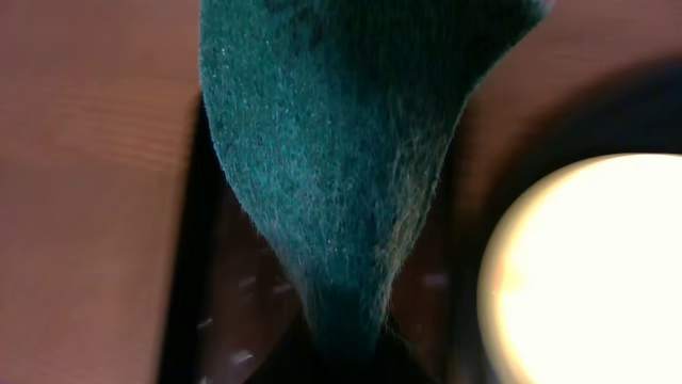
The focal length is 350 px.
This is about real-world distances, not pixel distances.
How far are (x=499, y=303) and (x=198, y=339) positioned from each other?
8.21 inches

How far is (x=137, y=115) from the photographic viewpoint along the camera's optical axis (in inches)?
11.75

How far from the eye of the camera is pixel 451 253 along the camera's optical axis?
0.767 feet

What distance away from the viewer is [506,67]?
248mm

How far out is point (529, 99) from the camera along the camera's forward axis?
242 millimetres

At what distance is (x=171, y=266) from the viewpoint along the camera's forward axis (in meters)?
0.27

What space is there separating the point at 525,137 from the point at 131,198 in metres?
0.31

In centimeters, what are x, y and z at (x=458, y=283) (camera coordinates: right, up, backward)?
(7.6, -6.0, -22.9)

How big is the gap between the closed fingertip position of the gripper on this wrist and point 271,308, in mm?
170

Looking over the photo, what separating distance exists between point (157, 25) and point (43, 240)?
21.4cm

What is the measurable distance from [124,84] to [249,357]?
0.26m

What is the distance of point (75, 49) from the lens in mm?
323

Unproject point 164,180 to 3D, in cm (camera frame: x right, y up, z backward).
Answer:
(-14.8, 1.0, -28.4)

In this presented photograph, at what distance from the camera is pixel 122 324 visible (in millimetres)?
272

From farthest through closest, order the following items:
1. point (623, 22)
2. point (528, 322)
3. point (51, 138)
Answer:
point (51, 138) > point (623, 22) > point (528, 322)

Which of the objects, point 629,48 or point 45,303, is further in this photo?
point 45,303

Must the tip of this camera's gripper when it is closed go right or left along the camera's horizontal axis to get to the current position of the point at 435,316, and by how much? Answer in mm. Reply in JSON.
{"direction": "right", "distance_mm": 62}

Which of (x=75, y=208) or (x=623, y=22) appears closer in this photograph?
(x=623, y=22)

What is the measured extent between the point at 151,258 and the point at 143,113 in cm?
12.5

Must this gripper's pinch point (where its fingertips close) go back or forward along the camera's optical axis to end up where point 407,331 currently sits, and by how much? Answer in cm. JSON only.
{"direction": "forward", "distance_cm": 13.6}

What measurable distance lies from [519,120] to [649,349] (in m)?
0.16

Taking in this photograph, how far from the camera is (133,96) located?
302mm

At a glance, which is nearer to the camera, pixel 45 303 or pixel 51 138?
pixel 45 303

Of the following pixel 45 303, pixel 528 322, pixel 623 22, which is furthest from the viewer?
pixel 45 303

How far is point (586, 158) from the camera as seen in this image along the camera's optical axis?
0.736 ft

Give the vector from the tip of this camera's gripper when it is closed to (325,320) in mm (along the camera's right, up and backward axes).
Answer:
(-3, 8, 26)

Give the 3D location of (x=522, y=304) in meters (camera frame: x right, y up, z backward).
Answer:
(0.114, -0.071, -0.219)
